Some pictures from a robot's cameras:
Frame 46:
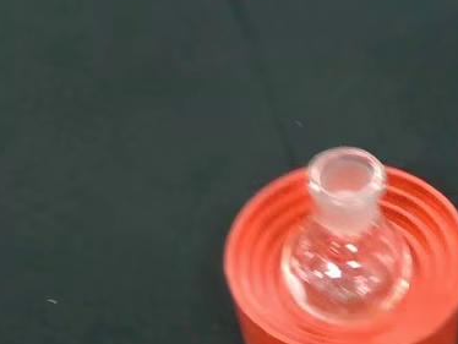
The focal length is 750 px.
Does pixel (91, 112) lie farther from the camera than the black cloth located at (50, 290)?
Yes.
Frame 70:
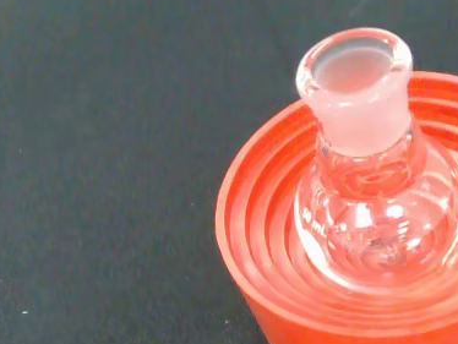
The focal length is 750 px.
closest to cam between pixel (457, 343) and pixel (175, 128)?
Pretty sure it's pixel (457, 343).
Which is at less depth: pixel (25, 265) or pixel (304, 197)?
Pixel (304, 197) is the nearer one.
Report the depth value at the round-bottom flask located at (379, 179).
Approximately 201 mm.
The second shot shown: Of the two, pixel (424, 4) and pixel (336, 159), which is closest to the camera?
I'd say pixel (336, 159).
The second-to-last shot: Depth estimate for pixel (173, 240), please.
Roughly 376 mm.
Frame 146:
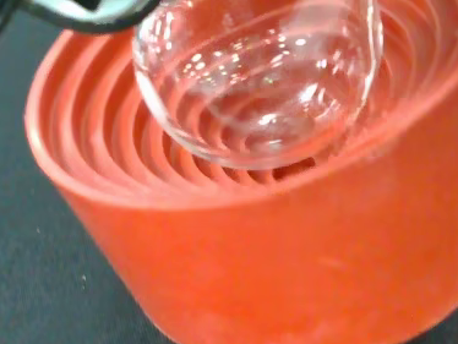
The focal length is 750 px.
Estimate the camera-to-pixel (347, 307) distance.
I'd estimate 136 mm.
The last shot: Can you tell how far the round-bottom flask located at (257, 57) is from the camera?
It's 145 mm away.
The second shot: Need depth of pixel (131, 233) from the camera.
Around 297 mm.
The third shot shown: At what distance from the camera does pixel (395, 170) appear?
120 mm from the camera.
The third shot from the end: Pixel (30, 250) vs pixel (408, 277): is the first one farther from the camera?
Yes.
